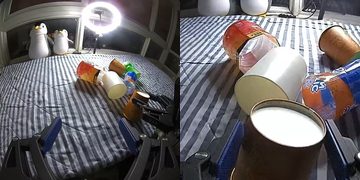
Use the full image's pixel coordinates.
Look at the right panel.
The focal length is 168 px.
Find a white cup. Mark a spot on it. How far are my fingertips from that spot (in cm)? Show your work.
Where the fingertips would meet: at (283, 124), depth ~ 12.9 cm
White cup: at (273, 78), depth ~ 18.0 cm
Forward = object depth - fingertip depth = 18.0 - 12.9 = 5.1 cm
Right of the fingertips ~ -1.1 cm
Down from the fingertips ~ -3.7 cm
Distance = sqrt(forward**2 + right**2 + down**2) = sqrt(5.1**2 + (-1.1)**2 + (-3.7)**2) = 6.4 cm
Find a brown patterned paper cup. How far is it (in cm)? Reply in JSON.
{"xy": [276, 165], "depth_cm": 9.0}
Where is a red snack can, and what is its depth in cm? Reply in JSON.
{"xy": [246, 43], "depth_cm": 25.0}
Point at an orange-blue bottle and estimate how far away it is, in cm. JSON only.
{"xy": [346, 89], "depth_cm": 19.2}
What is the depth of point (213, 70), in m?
0.31
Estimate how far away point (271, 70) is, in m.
0.19
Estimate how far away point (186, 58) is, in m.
0.35
